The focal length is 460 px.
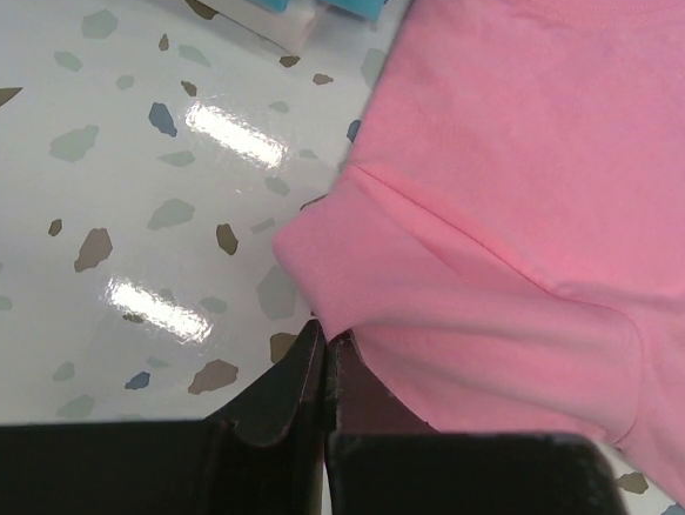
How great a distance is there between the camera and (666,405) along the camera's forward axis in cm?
21.9

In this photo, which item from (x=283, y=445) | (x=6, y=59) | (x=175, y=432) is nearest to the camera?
(x=175, y=432)

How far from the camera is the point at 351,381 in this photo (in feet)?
0.313

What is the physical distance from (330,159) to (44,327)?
141mm

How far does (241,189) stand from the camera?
201mm

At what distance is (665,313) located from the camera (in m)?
0.221

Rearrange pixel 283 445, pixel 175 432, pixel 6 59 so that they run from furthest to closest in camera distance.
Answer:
pixel 6 59 > pixel 283 445 > pixel 175 432

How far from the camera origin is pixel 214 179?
0.200m

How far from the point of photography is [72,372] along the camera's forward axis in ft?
0.639

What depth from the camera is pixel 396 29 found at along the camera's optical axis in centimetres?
20.8

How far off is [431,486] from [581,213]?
22.0cm

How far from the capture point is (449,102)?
20.7cm

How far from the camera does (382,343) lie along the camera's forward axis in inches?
7.67

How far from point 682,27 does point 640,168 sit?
0.074m

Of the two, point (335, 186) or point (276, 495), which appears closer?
point (276, 495)

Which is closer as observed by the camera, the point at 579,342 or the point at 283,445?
the point at 283,445

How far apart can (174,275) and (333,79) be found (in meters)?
0.111

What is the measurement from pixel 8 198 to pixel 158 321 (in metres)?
0.079

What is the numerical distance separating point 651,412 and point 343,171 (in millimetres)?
189

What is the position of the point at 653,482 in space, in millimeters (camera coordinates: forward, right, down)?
(225, 157, 114)

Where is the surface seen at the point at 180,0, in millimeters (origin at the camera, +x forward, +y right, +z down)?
(198, -70, -111)

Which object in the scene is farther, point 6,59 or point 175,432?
point 6,59

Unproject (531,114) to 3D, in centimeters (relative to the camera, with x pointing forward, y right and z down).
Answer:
(21.4, 9.0, -6.8)
